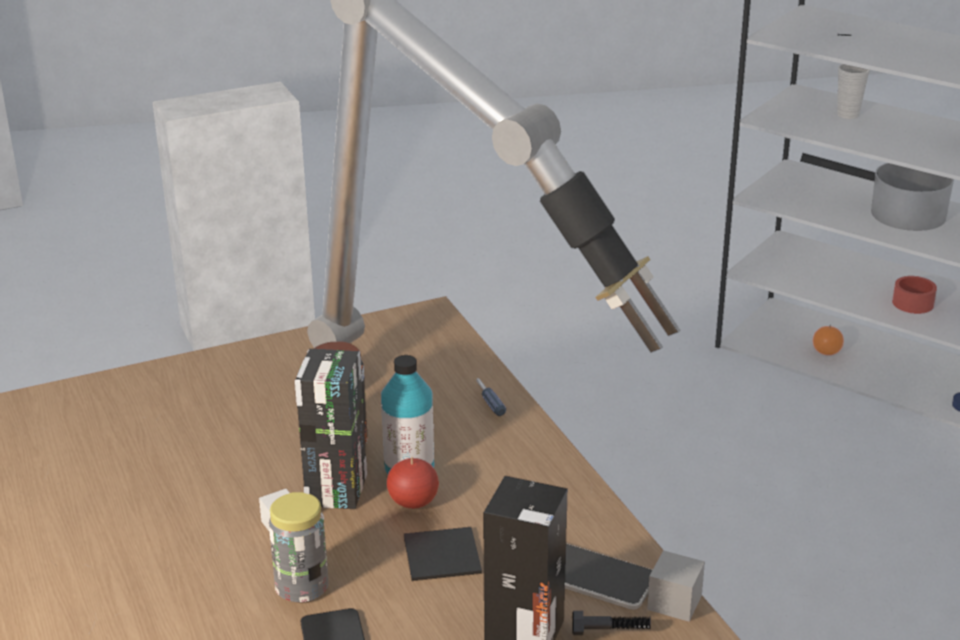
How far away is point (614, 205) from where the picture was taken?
4.292m

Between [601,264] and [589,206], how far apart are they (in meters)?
0.070

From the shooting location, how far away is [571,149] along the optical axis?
4644mm

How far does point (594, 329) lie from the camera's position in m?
3.679

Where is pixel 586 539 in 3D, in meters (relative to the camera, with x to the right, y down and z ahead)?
(0.133, 0.275, 1.847)

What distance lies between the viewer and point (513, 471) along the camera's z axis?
1973 millimetres

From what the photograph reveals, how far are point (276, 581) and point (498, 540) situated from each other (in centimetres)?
30.8

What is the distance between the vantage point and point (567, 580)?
176.7 cm

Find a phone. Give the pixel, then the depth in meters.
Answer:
(606, 577), 1.771 meters

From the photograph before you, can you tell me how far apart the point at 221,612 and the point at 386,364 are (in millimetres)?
574

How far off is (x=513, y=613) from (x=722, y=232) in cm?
264.0

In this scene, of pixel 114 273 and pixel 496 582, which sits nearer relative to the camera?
pixel 496 582

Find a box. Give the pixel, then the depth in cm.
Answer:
(524, 560), 159.7 cm

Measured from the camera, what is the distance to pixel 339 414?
1.830 meters

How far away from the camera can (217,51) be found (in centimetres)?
478.0

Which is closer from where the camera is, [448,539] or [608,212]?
[608,212]

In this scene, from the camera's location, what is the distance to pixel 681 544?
2.945 meters

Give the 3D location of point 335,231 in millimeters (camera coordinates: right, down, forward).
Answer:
(-195, -119, 1990)

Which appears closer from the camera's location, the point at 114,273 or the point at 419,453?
the point at 419,453
